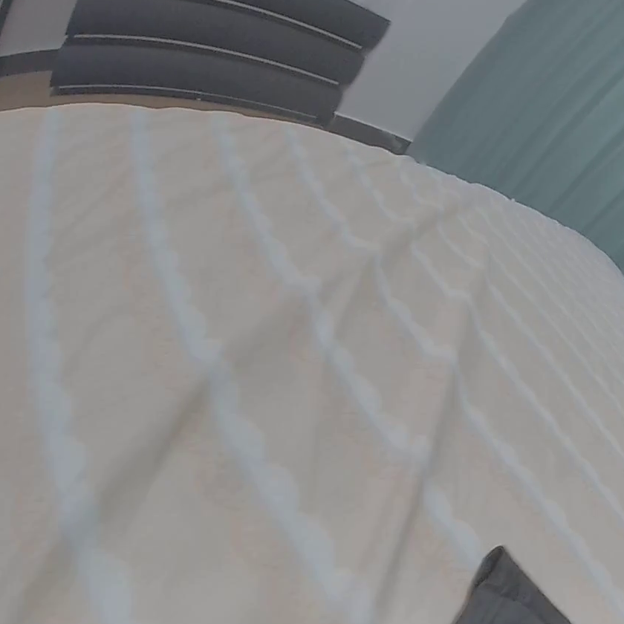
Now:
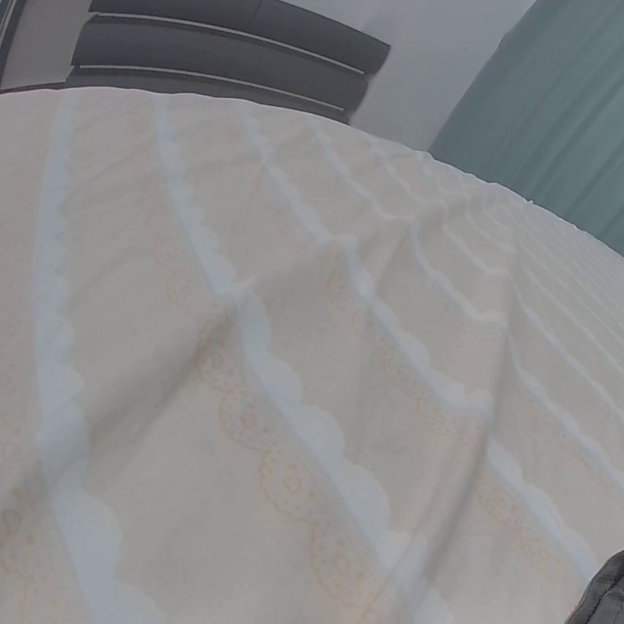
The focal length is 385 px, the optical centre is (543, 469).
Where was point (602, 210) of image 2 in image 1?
[592, 201]
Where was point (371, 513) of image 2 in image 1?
[320, 556]
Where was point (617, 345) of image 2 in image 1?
[576, 361]
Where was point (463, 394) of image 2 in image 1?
[407, 437]
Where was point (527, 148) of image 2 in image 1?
[522, 131]
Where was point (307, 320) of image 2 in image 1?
[270, 376]
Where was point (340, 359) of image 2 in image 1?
[298, 414]
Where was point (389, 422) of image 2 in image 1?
[339, 472]
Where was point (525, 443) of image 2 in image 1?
[460, 481]
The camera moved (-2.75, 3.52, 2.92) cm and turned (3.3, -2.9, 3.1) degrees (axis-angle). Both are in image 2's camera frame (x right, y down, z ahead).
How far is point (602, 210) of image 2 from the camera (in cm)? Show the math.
In image 1: (592, 201)
Lens distortion: too large to triangulate
Depth ≈ 133.4 cm
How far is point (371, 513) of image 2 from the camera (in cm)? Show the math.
In image 1: (320, 556)
Lens distortion: too large to triangulate
Depth ≈ 11.9 cm
